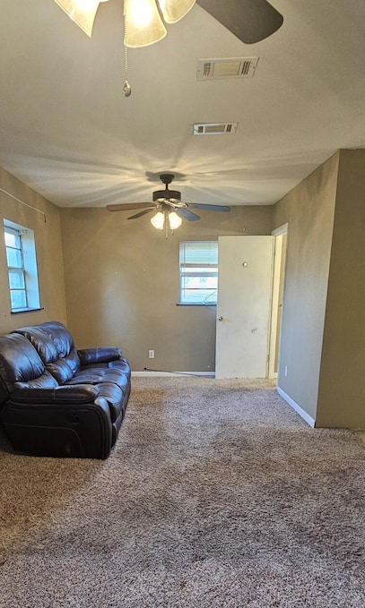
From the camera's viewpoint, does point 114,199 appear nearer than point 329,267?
No

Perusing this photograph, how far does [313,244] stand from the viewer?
150 inches

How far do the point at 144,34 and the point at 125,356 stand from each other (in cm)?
452

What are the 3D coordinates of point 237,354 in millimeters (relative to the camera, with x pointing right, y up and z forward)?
(793, -806, 5220)

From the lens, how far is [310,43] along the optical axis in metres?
1.92

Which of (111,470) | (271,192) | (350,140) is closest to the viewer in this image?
(111,470)

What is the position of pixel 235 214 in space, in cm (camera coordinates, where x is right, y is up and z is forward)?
(73, 120, 539)

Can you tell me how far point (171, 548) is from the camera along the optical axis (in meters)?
1.69

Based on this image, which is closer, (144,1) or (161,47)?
(144,1)

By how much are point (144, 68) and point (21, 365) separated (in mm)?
2245

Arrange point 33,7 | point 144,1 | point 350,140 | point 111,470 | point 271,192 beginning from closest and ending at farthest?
point 144,1
point 33,7
point 111,470
point 350,140
point 271,192

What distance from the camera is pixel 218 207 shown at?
376 cm

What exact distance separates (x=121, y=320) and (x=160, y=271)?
941mm

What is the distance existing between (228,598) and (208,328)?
4131 millimetres

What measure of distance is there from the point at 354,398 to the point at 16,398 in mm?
3090

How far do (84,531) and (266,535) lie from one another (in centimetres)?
105

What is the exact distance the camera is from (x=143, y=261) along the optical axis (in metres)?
5.36

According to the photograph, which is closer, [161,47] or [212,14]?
[212,14]

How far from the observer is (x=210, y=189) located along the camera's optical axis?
4444 mm

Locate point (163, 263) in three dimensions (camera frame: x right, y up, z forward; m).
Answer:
(-0.31, 0.53, 5.37)

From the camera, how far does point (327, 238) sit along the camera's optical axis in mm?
3475

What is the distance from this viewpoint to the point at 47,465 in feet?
8.31

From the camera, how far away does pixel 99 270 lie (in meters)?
5.34
